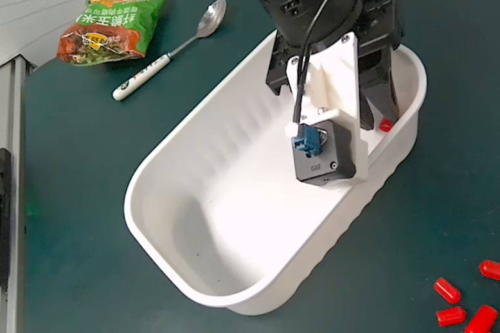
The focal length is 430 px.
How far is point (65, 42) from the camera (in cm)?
58.7
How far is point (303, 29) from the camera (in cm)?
28.4
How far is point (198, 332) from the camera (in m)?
0.359
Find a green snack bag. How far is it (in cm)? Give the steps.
Pixel: (110, 34)
Opposite edges: (63, 34), (157, 23)
Span in pixels = sqrt((157 - 63)**2 + (34 - 23)**2) = 95 px
True span ~ 12.7 cm
Depth = focal length * true span / span in pixels = 430 * 12.7 / 95 = 57.5 cm
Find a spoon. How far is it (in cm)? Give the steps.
Pixel: (213, 15)
Opposite edges: (119, 100), (225, 6)
Span in pixels = sqrt((225 - 119)**2 + (100 - 6)**2) = 142 px
True span ~ 18.5 cm
Depth = focal length * true span / span in pixels = 430 * 18.5 / 142 = 56.0 cm
